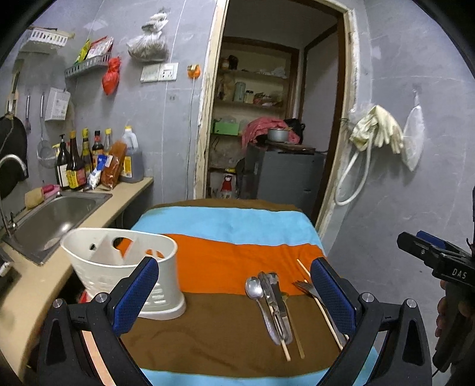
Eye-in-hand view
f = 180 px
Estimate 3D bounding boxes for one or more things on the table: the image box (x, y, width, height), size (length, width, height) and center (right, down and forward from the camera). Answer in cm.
1. silver spoon: [245, 276, 36, 69]; [13.2, 2.7, 1.7]; [4.7, 18.9, 25.5] cm

